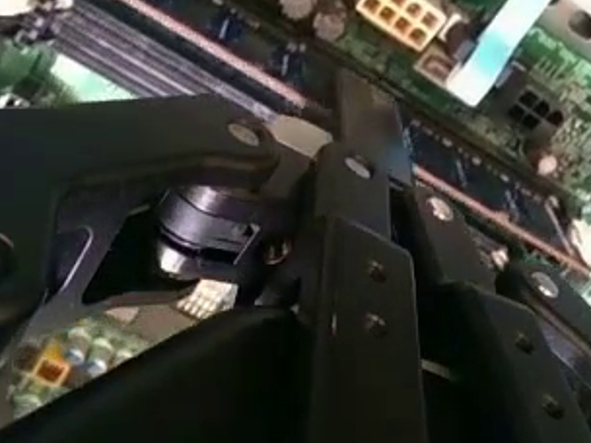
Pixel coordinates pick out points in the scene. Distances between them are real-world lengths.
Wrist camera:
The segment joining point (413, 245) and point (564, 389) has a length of 3.6 cm.
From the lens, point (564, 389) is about 8.7 cm away.
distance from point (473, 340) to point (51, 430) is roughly 4.8 cm
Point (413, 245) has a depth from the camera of 11.7 cm.
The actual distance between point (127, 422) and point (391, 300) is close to 3.4 cm.
